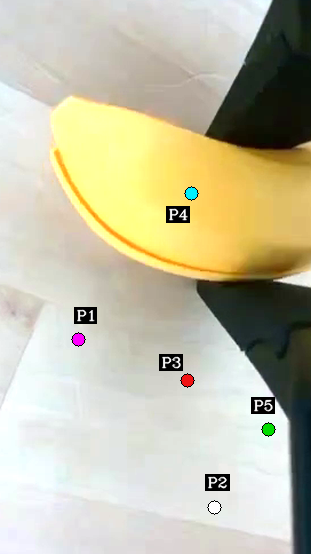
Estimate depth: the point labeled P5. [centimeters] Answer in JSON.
{"result_cm": 11.4}
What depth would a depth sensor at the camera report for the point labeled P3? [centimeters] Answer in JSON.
{"result_cm": 10.4}
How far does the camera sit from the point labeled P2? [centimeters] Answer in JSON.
{"result_cm": 11.0}
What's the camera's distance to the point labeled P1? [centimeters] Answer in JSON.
{"result_cm": 9.4}
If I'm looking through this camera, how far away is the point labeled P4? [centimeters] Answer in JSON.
{"result_cm": 6.9}
